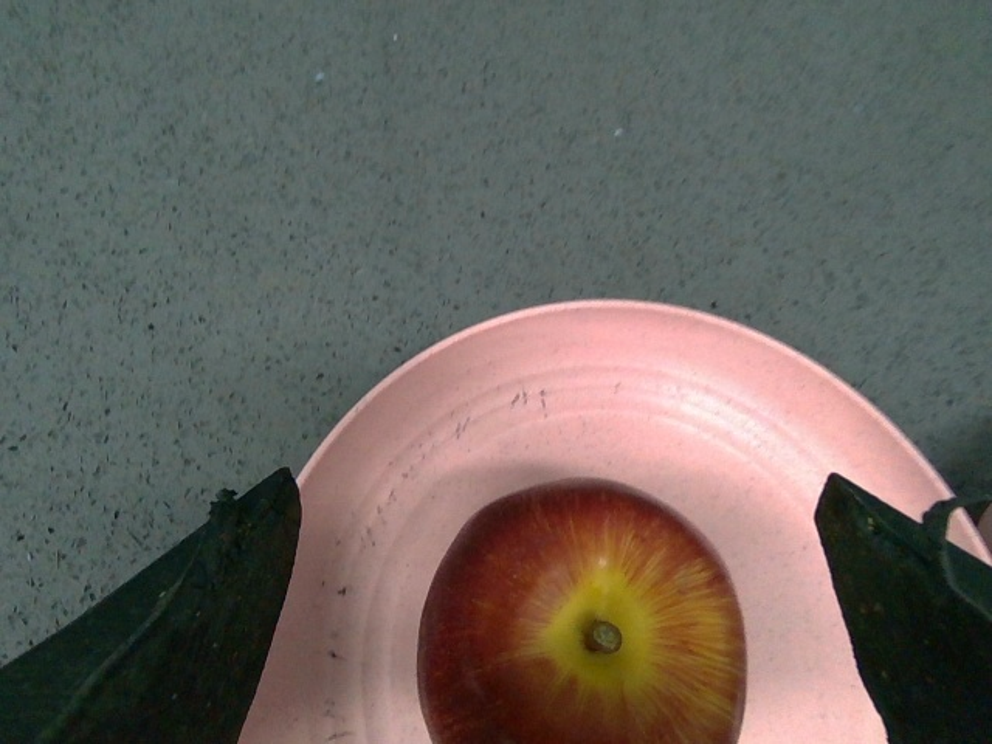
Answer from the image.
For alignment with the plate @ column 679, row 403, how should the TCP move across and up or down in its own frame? right: 5.5 centimeters, down: 4.8 centimeters
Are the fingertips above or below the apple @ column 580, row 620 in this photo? above
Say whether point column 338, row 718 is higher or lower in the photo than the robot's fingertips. lower
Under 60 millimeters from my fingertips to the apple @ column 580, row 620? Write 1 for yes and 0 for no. 1
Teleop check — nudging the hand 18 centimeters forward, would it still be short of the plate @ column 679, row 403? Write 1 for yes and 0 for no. 0
